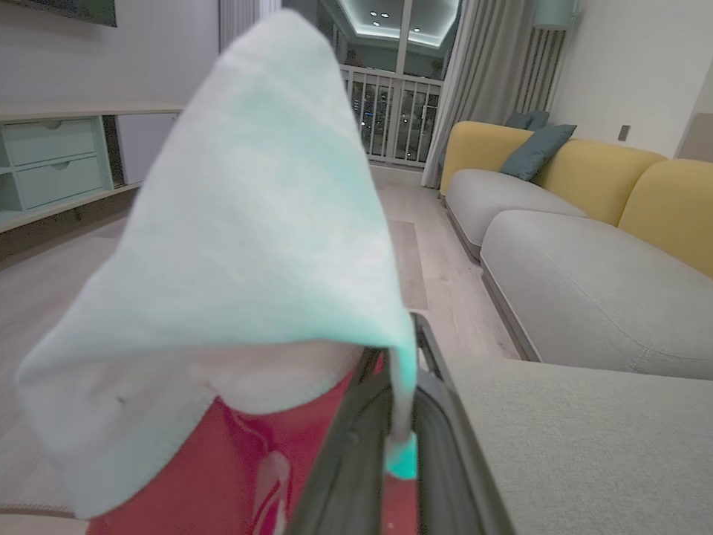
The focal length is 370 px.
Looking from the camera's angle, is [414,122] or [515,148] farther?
[414,122]

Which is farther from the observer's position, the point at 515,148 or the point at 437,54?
the point at 437,54

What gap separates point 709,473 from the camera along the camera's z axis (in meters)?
0.358

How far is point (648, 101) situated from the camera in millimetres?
2128

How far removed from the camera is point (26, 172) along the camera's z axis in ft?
4.714

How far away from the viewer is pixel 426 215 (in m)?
2.857

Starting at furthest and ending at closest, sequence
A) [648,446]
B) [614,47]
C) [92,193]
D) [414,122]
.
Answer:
[414,122], [614,47], [92,193], [648,446]

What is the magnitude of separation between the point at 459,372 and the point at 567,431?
0.152m

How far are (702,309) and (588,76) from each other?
3009 mm

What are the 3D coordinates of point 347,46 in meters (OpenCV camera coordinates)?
(-0.094, -2.584, 4.353)

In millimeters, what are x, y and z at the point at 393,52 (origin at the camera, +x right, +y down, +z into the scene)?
(436, -2531, 4326)

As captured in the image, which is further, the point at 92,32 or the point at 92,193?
the point at 92,32

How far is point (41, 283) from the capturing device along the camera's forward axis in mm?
1385

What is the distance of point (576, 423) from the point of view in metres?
0.422

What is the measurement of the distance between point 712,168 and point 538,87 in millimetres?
2972

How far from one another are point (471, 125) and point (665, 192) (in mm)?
1815

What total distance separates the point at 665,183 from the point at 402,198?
84.65 inches

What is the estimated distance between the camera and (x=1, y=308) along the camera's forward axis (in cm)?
122.1

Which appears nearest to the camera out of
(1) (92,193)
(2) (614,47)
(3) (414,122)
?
(1) (92,193)

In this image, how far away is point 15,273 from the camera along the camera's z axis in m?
1.439

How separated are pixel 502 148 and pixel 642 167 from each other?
1383 millimetres

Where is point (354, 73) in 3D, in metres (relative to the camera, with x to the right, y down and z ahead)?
(-0.014, -2.179, 4.198)

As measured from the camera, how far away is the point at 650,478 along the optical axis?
353 millimetres
